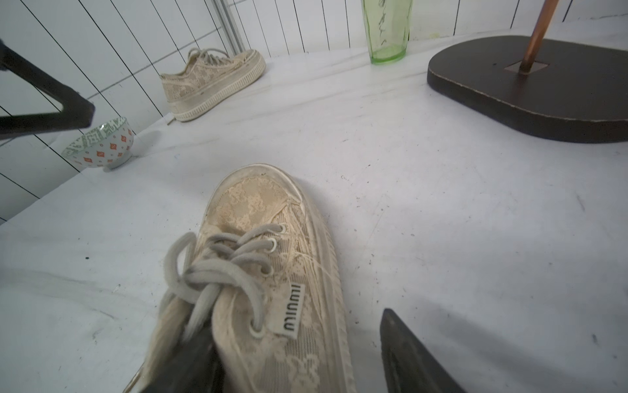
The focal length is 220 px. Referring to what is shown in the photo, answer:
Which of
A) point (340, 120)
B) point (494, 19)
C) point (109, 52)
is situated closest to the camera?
point (340, 120)

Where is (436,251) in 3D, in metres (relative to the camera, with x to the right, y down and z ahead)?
(0.091, 0.035, 0.152)

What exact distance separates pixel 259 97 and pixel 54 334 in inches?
16.45

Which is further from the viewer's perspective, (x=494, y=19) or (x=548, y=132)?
(x=494, y=19)

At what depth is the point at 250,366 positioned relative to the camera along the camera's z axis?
72mm

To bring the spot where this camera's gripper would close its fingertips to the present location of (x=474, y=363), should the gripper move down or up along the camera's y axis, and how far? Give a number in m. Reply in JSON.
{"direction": "down", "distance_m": 0.029}

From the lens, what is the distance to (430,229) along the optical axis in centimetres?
16.4

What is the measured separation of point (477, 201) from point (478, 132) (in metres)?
0.09

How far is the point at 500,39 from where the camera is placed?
0.941 feet

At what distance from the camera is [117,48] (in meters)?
0.50

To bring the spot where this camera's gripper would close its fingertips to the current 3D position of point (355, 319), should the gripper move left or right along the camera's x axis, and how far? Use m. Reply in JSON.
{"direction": "right", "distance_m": 0.031}

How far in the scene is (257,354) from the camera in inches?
2.97

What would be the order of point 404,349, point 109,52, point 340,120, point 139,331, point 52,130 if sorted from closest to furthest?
point 404,349
point 52,130
point 139,331
point 340,120
point 109,52

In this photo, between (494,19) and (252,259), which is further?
(494,19)

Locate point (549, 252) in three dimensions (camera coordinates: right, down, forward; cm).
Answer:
(14.8, 3.2, 13.3)

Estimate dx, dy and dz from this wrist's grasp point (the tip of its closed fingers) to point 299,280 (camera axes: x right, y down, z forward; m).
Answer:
(-0.003, -0.011, 0.015)

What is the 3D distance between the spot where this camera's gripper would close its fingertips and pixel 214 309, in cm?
3.8

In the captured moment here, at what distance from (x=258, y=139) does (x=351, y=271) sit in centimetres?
24.0

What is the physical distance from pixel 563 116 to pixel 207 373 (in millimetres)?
281

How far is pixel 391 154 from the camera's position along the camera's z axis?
22.8 centimetres

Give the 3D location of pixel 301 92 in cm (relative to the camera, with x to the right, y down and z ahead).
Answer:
(-0.7, -17.7, 40.5)

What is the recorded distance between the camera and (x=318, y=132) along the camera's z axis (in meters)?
0.30

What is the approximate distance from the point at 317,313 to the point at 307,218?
5.8cm

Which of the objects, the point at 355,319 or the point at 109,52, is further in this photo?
the point at 109,52

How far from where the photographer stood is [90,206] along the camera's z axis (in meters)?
0.35

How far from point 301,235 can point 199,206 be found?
0.18 metres

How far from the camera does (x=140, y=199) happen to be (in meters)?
0.32
